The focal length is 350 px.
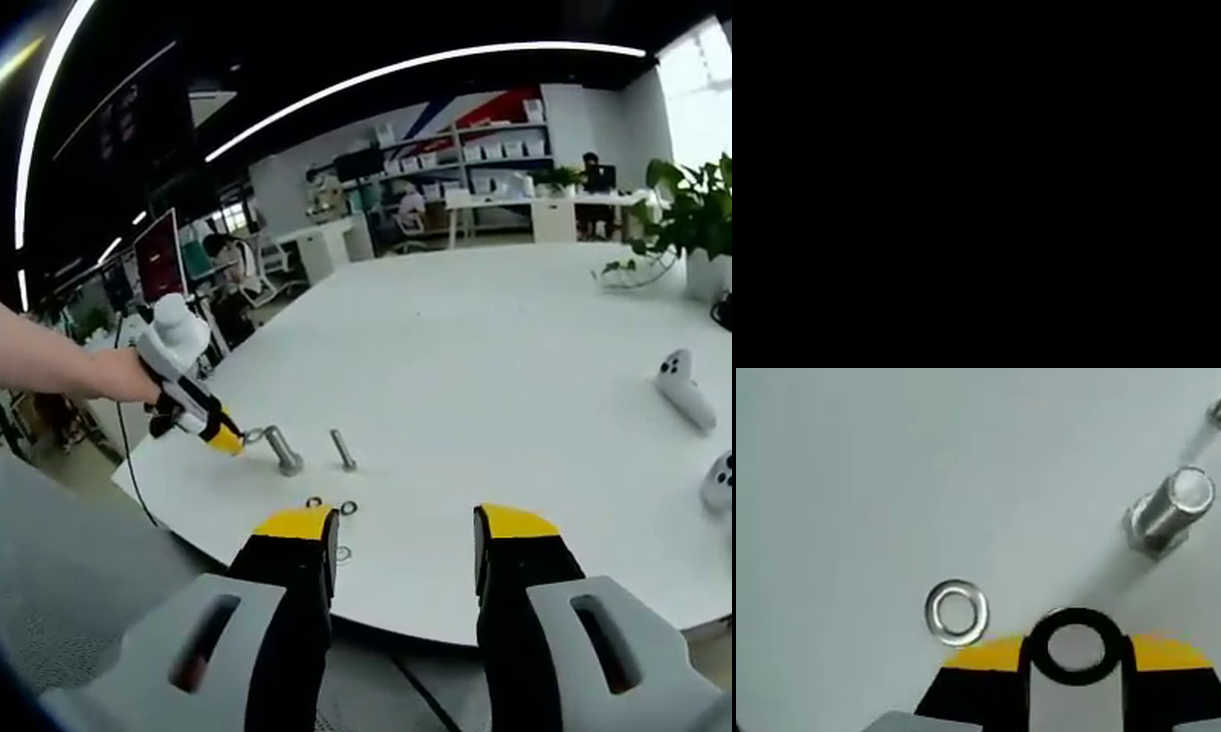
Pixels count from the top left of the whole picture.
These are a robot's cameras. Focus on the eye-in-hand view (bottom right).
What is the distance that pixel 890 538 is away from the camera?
0.677ft

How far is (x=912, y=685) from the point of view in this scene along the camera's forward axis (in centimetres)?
19.2

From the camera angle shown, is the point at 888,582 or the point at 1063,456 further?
the point at 888,582

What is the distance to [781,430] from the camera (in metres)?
0.255

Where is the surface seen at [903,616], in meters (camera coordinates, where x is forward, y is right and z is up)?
(0.198, -0.045, -0.040)

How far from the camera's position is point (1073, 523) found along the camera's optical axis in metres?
0.177

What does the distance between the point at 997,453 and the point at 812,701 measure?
0.707 ft

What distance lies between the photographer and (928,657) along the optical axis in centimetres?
19.1

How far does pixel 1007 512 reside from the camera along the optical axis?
0.615ft

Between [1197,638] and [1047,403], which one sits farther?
[1047,403]

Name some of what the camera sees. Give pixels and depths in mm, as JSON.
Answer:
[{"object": "flat washer", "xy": [1073, 644], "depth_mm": 170}]

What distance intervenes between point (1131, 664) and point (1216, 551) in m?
0.110

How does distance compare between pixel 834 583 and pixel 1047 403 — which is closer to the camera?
pixel 1047 403

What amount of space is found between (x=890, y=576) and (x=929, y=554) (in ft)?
0.095

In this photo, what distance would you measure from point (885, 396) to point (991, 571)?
14.4 cm

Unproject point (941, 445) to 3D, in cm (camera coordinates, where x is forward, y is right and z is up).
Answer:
(20.5, -2.5, 6.2)

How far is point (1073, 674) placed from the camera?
0.129 metres

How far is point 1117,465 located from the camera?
173 millimetres
